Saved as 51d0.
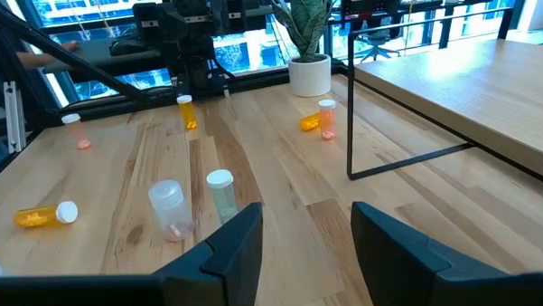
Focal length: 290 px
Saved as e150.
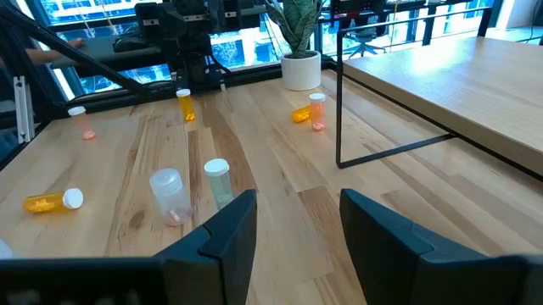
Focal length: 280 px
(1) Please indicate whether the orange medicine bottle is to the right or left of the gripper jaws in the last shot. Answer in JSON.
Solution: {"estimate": "left"}
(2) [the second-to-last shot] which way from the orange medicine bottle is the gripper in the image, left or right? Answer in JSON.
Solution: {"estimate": "right"}
